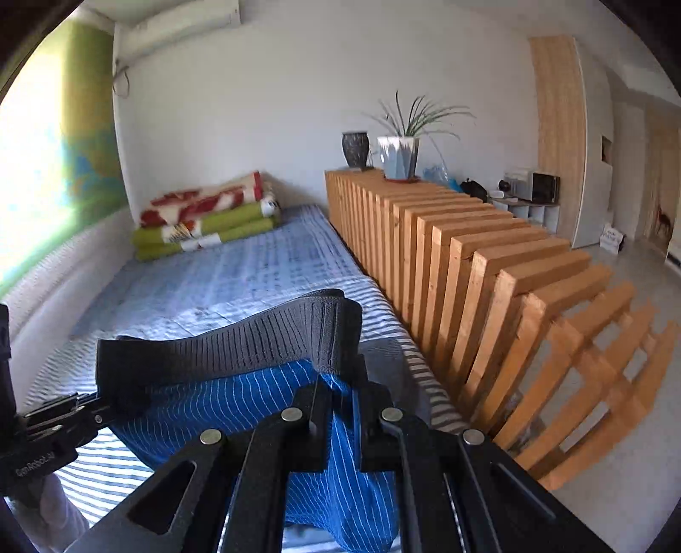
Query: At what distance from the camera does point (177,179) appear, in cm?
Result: 140.1
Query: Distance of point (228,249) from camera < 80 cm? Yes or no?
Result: No.
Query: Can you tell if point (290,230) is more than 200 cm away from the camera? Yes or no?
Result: No.
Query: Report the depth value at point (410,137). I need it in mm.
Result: 712
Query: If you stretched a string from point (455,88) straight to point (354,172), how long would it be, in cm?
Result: 151.4
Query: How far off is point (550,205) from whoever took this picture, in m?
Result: 2.041
